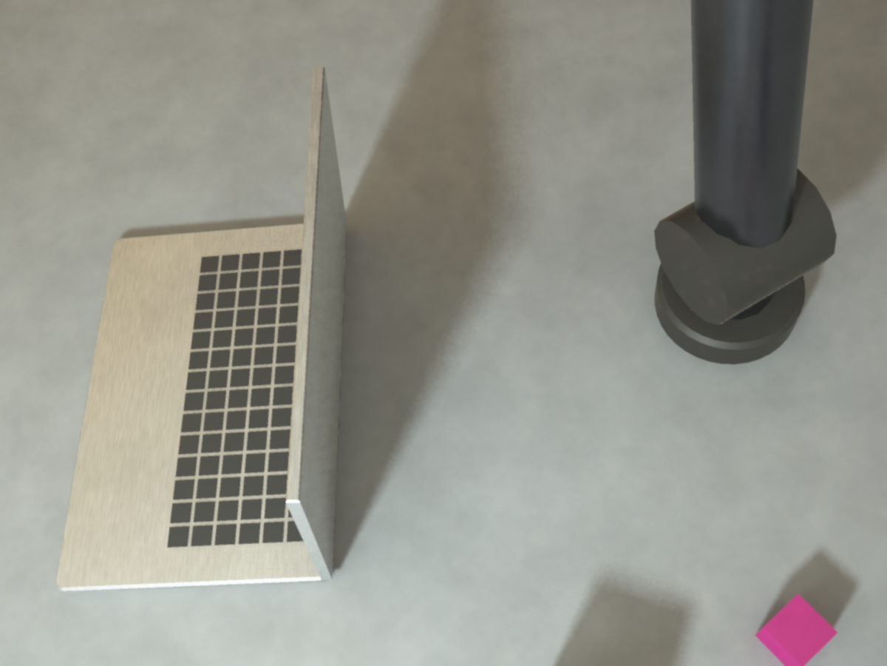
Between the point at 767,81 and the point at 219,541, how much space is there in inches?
19.97

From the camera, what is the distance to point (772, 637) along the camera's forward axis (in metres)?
0.64

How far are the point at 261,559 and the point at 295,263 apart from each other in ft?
0.85

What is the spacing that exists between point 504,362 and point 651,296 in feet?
0.45

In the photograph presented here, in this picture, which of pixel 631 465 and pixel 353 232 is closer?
pixel 631 465

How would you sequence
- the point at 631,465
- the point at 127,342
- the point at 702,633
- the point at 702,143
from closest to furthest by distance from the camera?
the point at 702,143, the point at 702,633, the point at 631,465, the point at 127,342

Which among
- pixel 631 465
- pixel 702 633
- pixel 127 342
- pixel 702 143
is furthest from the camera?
pixel 127 342

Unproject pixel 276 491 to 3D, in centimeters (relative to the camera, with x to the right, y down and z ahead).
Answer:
(-13.2, 12.5, 74.9)

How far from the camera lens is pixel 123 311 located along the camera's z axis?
0.84 metres

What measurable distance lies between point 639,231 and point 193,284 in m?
0.40

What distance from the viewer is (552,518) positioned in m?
0.72

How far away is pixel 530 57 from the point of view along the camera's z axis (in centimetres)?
93.3

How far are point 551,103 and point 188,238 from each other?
36.2cm

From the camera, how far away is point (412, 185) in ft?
2.89

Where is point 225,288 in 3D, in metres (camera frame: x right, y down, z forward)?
(-0.192, -0.039, 0.840)

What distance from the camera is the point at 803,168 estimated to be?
0.84m

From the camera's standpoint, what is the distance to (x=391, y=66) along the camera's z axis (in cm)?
95.0

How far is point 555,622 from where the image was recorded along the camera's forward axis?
0.69 m

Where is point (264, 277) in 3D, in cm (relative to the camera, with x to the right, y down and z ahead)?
(-15.8, -4.9, 84.0)

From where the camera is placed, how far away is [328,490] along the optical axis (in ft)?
2.28

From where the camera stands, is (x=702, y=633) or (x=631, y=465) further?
(x=631, y=465)

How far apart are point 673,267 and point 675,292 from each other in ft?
0.15

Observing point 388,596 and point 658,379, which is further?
point 658,379
